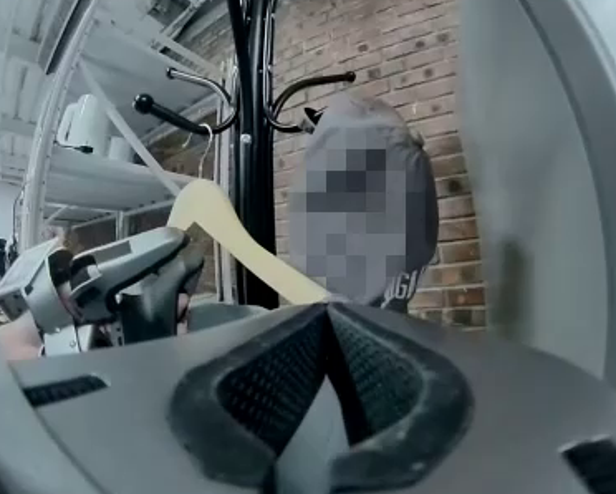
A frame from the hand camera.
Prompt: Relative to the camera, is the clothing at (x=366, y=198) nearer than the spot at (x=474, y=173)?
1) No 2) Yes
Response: 2

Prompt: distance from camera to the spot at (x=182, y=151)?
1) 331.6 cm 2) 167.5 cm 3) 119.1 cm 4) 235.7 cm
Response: 3

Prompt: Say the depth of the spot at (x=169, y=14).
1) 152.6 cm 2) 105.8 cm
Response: 2

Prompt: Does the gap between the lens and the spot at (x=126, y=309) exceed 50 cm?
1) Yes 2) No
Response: 2

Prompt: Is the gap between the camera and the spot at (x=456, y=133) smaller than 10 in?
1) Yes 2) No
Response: 2

